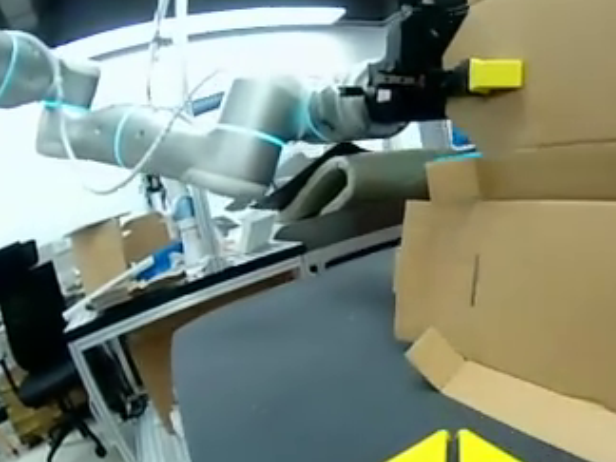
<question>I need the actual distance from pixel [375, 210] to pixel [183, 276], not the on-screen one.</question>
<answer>Roughly 1186 mm.</answer>
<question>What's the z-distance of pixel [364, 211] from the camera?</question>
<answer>Estimated at 2179 mm.</answer>
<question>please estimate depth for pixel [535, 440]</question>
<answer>201 mm or so.</answer>
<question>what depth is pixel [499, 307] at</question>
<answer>Roughly 279 mm.</answer>
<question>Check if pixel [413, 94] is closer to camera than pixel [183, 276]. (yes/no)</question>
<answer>yes</answer>
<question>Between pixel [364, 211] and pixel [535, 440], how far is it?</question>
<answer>approx 1999 mm</answer>
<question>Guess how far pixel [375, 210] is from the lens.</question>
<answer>The camera is 2201 mm from pixel [375, 210].</answer>
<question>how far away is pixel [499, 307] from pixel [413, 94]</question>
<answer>About 204 mm, straight-line.</answer>
